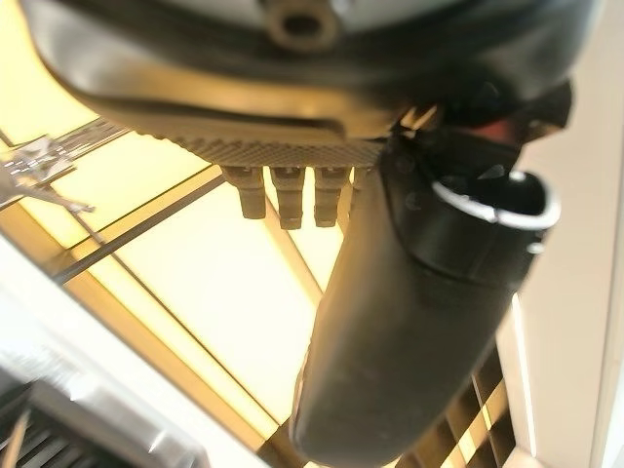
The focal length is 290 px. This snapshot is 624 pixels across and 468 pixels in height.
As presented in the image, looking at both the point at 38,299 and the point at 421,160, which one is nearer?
the point at 421,160

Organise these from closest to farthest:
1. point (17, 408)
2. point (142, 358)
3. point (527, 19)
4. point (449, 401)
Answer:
point (527, 19)
point (449, 401)
point (17, 408)
point (142, 358)

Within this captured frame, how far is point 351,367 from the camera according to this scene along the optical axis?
6.9cm

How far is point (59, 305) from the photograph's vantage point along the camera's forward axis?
0.290m

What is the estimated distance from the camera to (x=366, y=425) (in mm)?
80

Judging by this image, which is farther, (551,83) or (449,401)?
(449,401)

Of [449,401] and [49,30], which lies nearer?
[49,30]

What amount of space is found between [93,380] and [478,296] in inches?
14.90

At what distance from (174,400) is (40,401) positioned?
0.459 ft

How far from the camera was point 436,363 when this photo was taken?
6.5cm

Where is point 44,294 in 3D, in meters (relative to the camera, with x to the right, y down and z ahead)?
(-0.264, 0.044, 0.280)

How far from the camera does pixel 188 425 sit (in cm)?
37.9

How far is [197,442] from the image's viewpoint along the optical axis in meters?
0.380

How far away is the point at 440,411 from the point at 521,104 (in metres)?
0.069

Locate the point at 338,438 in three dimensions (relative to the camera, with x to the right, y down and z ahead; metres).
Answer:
(0.004, 0.054, 0.085)

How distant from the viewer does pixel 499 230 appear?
4.9 centimetres

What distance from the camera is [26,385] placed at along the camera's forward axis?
0.266m

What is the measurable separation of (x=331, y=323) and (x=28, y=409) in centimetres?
33.7

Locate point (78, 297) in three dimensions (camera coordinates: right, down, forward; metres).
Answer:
(-0.256, 0.052, 0.310)

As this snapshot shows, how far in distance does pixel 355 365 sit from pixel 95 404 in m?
0.350

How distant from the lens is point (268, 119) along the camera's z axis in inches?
2.17

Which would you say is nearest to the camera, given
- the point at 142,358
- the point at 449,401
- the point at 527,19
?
the point at 527,19

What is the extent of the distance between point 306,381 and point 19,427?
0.309 metres
